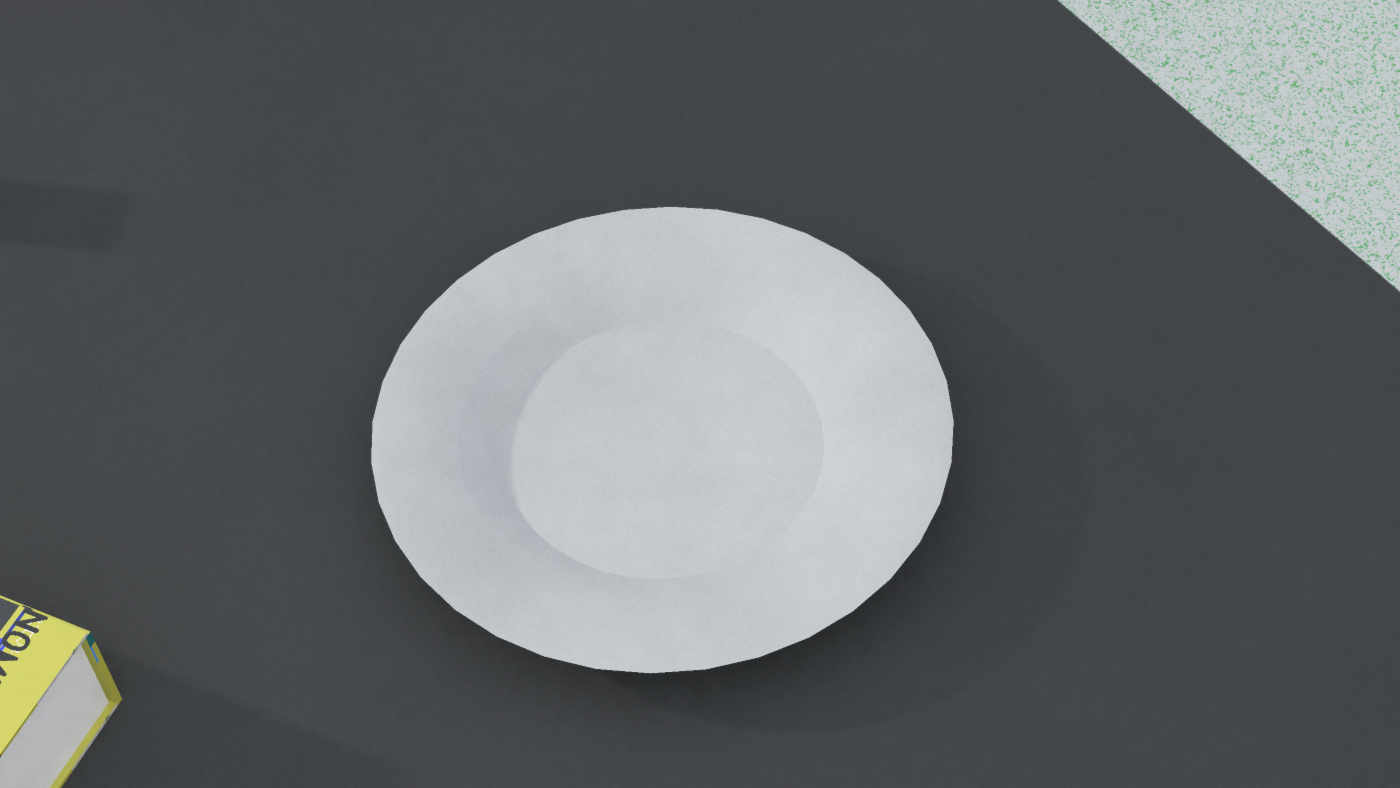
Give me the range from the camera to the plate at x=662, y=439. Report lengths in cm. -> 58.1 cm
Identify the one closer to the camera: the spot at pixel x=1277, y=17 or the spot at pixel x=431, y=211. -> the spot at pixel x=431, y=211
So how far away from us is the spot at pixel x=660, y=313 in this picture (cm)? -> 60.6 cm
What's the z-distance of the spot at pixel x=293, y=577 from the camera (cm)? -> 56.2 cm
